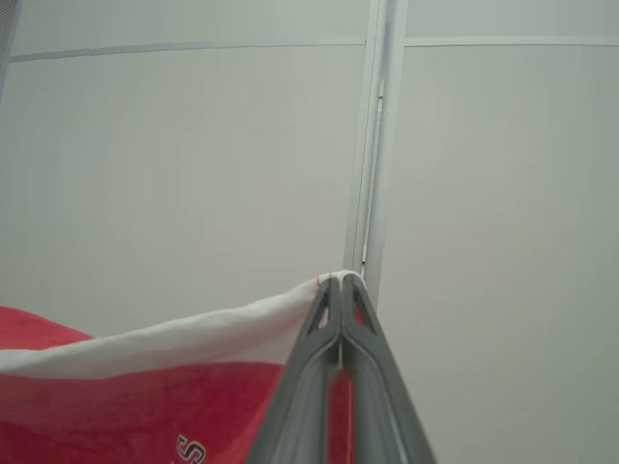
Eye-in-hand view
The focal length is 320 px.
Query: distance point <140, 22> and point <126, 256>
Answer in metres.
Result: 0.529 meters
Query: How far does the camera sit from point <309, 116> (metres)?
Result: 0.662 meters
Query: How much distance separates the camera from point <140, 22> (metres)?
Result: 0.772 meters
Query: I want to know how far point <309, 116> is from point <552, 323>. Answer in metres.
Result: 0.591 meters
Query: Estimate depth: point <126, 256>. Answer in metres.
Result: 0.737 meters
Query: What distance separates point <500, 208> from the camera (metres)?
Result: 0.544 meters
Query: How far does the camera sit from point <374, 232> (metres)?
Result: 0.606 meters
